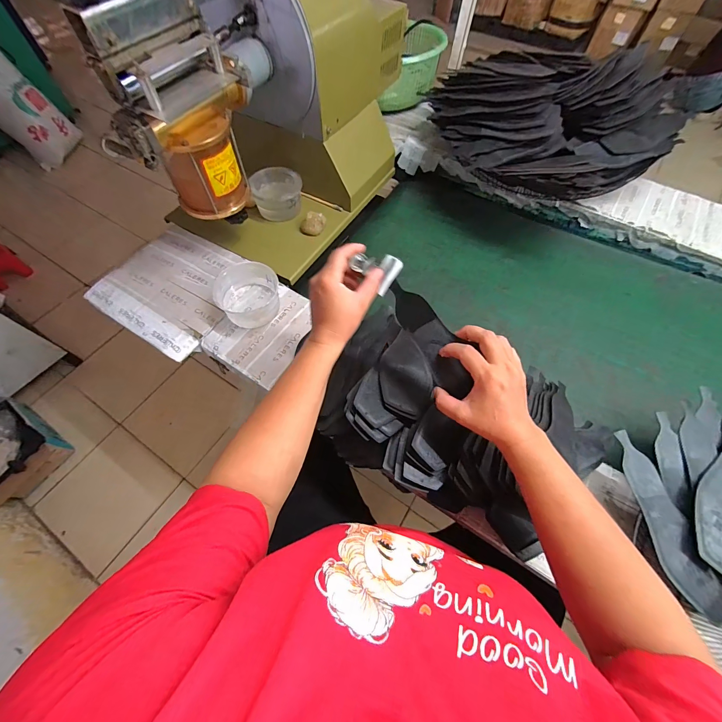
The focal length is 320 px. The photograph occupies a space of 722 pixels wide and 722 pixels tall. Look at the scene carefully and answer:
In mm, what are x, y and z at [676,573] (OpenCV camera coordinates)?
(390, 263, 396)

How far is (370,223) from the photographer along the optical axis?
32.95 inches

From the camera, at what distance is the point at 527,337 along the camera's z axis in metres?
0.656

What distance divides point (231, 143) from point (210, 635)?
67.0 centimetres

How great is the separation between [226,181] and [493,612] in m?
0.698

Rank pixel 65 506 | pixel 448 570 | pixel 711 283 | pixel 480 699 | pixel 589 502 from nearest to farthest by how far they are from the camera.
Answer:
pixel 480 699 → pixel 448 570 → pixel 589 502 → pixel 711 283 → pixel 65 506

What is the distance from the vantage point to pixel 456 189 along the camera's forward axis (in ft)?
2.928

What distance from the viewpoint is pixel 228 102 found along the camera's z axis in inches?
21.06

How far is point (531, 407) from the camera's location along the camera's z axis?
491 mm

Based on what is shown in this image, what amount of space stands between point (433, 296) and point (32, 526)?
1.504 metres

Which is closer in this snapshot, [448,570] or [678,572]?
[448,570]

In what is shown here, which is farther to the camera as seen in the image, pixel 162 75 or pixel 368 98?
pixel 368 98

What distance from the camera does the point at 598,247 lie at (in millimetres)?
778

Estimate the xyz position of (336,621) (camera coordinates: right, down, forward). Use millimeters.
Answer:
(-16, 173, 213)

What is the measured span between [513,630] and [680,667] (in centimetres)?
13.8

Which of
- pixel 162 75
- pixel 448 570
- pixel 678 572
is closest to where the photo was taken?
pixel 448 570

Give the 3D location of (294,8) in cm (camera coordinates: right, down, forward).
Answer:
(-10.3, -54.6, 49.6)

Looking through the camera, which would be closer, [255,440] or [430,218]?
[255,440]

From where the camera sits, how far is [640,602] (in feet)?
0.870

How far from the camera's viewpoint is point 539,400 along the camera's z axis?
497 mm

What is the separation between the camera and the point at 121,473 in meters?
1.247

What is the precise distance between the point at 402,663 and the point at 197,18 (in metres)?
0.760

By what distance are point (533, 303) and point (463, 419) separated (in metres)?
0.473
